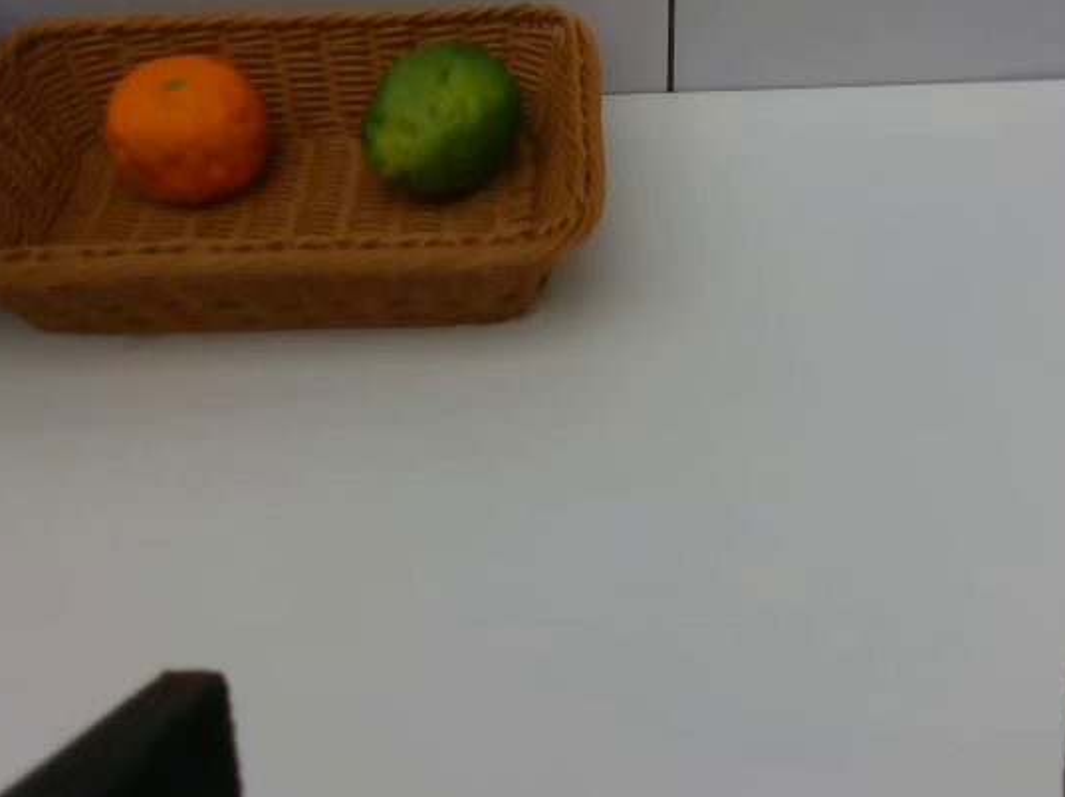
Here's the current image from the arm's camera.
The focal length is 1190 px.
- depth to the lime located at (x=445, y=112): 55.9 centimeters
- the tan basket located at (x=322, y=248) depth: 49.1 centimeters
- the lime located at (x=445, y=112)_width: 7.0 centimeters
